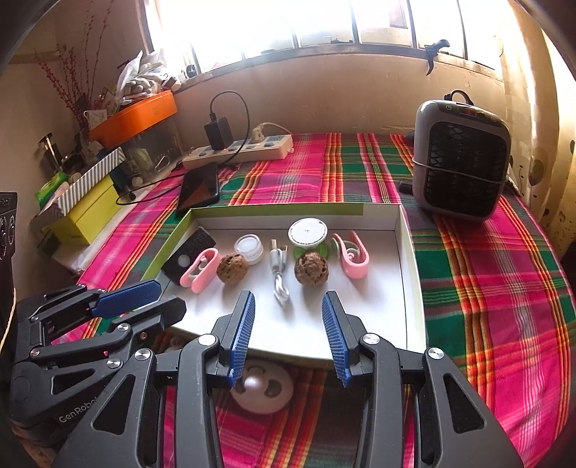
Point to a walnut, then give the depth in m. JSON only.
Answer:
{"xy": [232, 268], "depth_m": 0.191}

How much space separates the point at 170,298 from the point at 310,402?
116mm

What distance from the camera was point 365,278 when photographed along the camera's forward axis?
18.4 centimetres

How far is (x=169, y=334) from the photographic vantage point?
0.172m

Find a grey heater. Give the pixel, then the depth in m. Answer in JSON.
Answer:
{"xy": [460, 158], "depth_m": 0.160}

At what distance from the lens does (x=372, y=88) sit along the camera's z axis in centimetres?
38.7

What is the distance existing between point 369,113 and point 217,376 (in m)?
0.552

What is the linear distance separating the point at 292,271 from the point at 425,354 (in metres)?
0.148

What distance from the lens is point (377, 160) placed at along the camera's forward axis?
1.108ft

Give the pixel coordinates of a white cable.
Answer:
(278, 274)

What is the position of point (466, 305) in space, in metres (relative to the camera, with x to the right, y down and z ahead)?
(0.154, 0.054, 0.138)

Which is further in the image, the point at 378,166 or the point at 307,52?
the point at 307,52

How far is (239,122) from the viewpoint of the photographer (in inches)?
20.62

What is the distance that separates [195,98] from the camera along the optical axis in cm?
48.8

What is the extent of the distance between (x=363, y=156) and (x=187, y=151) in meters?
0.517

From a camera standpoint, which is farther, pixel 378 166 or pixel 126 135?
pixel 126 135

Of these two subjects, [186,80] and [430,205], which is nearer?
[430,205]

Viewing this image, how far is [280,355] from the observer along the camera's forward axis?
0.400 ft

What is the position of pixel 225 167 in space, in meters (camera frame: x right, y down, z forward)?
(-0.122, -0.148, 0.414)

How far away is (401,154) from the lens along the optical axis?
34.4 cm
